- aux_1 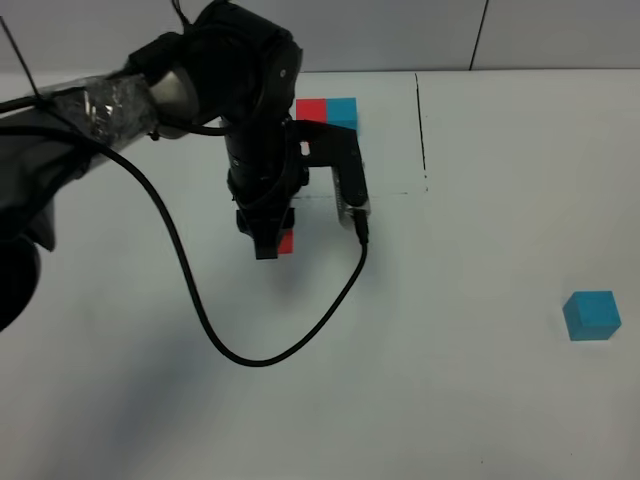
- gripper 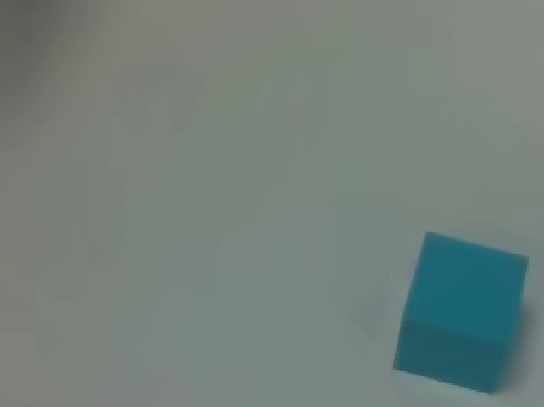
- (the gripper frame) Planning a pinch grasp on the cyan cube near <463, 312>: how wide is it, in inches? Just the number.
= 1.6
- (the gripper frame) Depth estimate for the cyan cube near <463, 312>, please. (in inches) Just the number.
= 14.8
